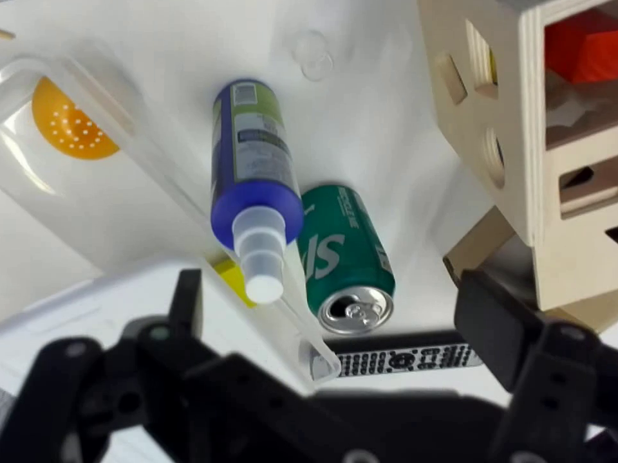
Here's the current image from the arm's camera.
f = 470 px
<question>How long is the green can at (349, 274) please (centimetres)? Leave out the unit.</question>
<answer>12.3</answer>
